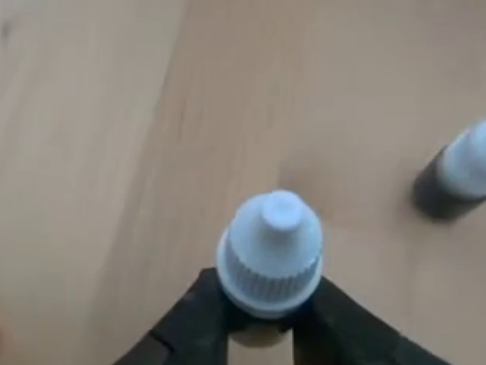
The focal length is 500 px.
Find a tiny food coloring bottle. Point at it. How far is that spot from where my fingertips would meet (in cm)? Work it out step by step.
Where the fingertips would meet: pixel (258, 309), depth ≈ 10.9 cm
Tiny food coloring bottle: pixel (268, 262), depth ≈ 7.8 cm
Forward = object depth − fingertip depth = 7.8 − 10.9 = -3.1 cm
Right of the fingertips ≈ -0.1 cm
Down from the fingertips ≈ -1.3 cm
Distance = √(forward² + right² + down²) = √((-3.1)² + (-0.1)² + (-1.3)²) = 3.4 cm
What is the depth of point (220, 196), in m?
0.17
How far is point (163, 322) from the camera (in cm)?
8.2
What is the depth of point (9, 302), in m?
0.16
